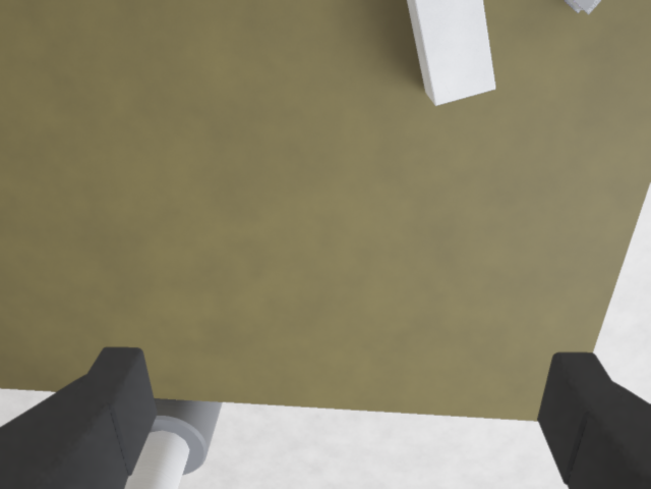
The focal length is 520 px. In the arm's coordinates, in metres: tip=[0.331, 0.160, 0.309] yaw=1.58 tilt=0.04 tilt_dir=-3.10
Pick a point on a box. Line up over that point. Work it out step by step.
Box: pixel (452, 48)
Where the gripper would land: (346, 86)
Gap right in the image ~ 0.070 m
Gap up in the image ~ 0.033 m
Image right, in the arm's axes = (cos(yaw), sin(yaw)) = (cos(1.58), sin(1.58)) = (-0.009, 1.000)
Image up, in the arm's axes = (-sin(yaw), cos(yaw)) = (-1.000, -0.009)
Move = gap right * image right + gap up * image up = 0.070 * (-0.009, 1.000) + 0.033 * (-1.000, -0.009) = (-0.034, 0.070) m
Goal = tip + move = (0.331, 0.160) + (-0.034, 0.070) = (0.297, 0.230) m
Distance to move = sqrt((-0.034)**2 + 0.070**2) = 0.078 m
Lined up before the move (within 0.02 m)? 0.078 >= 0.02, so no
